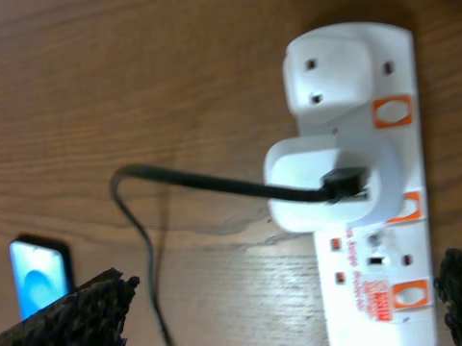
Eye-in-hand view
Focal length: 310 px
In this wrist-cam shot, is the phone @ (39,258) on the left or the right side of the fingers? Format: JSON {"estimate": "left"}
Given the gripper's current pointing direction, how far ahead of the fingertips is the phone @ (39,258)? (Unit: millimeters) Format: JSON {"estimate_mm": 169}
